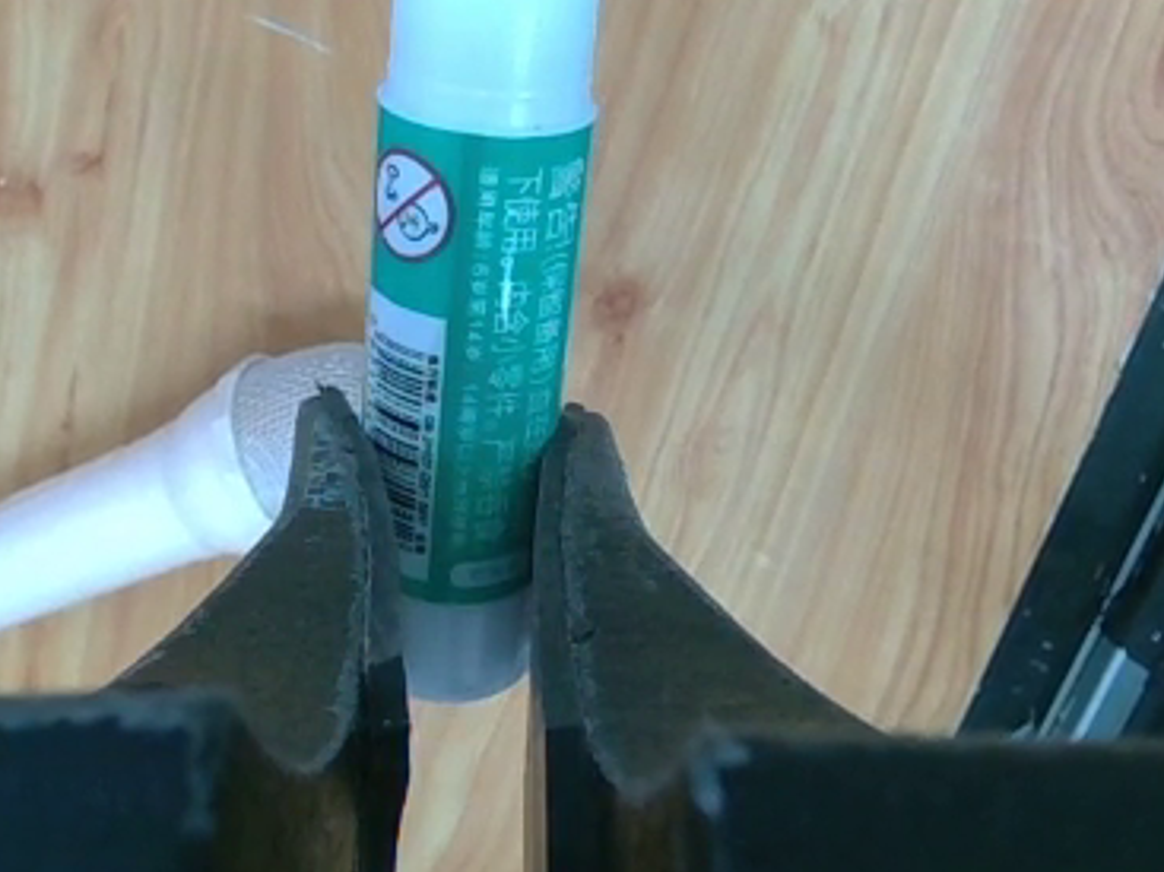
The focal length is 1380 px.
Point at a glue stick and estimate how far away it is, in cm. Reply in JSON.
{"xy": [490, 99], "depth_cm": 11.0}
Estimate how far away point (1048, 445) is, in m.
0.324
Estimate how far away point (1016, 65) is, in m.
0.302
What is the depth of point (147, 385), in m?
0.373
